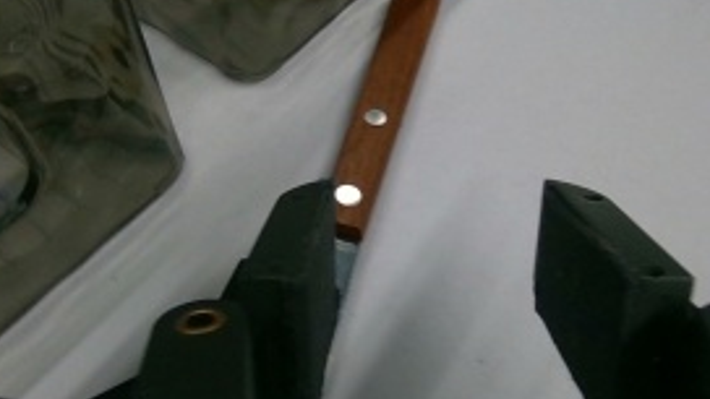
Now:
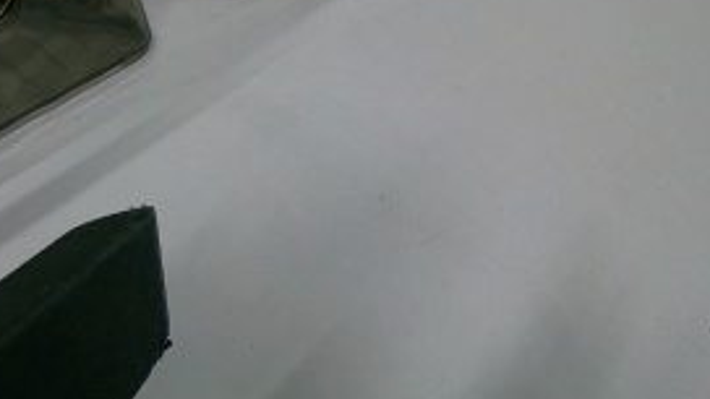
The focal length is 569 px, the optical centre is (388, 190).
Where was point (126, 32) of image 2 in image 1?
[155, 157]
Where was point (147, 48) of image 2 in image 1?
[180, 170]
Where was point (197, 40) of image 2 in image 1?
[235, 152]
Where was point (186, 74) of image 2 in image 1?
[230, 202]
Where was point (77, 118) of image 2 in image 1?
[111, 276]
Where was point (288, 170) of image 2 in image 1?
[368, 331]
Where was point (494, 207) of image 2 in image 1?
hidden
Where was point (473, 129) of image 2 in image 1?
hidden
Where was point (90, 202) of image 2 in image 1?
hidden
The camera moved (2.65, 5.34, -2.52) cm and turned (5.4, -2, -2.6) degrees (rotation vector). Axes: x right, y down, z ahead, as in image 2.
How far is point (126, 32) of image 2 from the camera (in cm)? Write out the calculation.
Match in image 1: (155, 157)
Lens distortion: small
Corrected for the turn = (155, 157) rotated by (-5.4, 2, 2.6) degrees = (179, 201)
Disparity in y = 201 − 32 = 169 px
Pixels from centre = 201 − 190 = 11 px
Depth = (focal length × move down − pixels from centre × move ahead) / disparity = (569 × 5.34 − 11 × (-2.52)) / 169 = (3038.46 − (-27.72)) / 169 = 3066.18 / 169 = 18.1 cm
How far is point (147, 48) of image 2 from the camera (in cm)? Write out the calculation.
Match in image 1: (180, 170)
Lens distortion: small
Corrected for the turn = (180, 170) rotated by (-5.4, 2, 2.6) degrees = (202, 215)
Disparity in y = 215 − 48 = 167 px
Pixels from centre = 215 − 190 = 25 px
Depth = (focal length × move down − pixels from centre × move ahead) / disparity = (569 × 5.34 − 25 × (-2.52)) / 167 = (3038.46 − (-63)) / 167 = 3101.46 / 167 = 18.6 cm
